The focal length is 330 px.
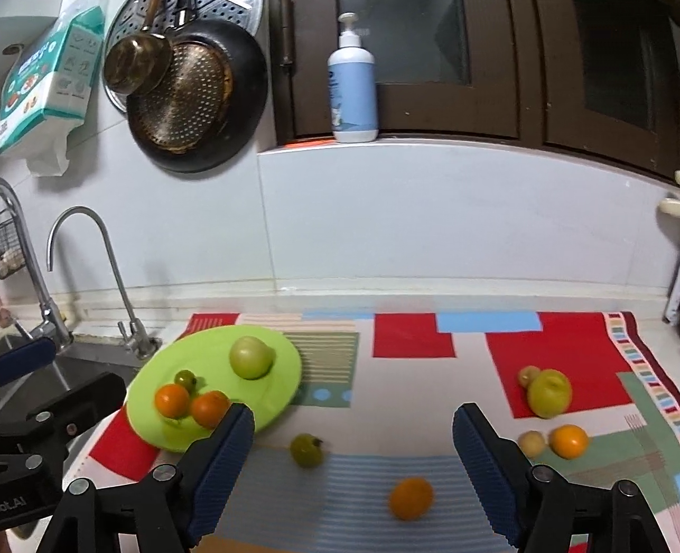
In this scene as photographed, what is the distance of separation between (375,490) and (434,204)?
344mm

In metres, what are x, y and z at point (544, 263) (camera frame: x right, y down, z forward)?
(0.304, -0.029, 0.419)

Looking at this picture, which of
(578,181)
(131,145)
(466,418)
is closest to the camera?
(466,418)

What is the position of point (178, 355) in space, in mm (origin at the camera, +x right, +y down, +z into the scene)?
(-225, 103, 402)

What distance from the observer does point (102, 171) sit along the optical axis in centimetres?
44.0

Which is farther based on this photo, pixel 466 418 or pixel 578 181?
pixel 578 181

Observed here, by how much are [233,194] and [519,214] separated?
1.316 ft

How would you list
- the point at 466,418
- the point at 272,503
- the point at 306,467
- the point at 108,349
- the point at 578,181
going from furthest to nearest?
the point at 108,349
the point at 578,181
the point at 306,467
the point at 272,503
the point at 466,418

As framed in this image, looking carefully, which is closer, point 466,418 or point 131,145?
point 466,418

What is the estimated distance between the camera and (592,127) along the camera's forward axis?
14.73 inches

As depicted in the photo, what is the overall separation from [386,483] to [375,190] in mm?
341

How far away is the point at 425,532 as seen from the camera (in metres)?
0.183

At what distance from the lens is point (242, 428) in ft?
0.326

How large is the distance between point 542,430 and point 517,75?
48.6 centimetres

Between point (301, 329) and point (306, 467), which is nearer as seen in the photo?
point (306, 467)

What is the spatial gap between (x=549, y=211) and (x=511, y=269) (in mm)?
106

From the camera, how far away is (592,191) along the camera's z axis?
36.1 centimetres

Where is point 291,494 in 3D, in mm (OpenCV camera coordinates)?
(-43, 179, 226)

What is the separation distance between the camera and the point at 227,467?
8.2cm

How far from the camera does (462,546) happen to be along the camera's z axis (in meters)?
0.165

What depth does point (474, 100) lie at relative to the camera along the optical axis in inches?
15.96

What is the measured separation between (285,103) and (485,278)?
0.396 m

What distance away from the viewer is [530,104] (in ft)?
1.275
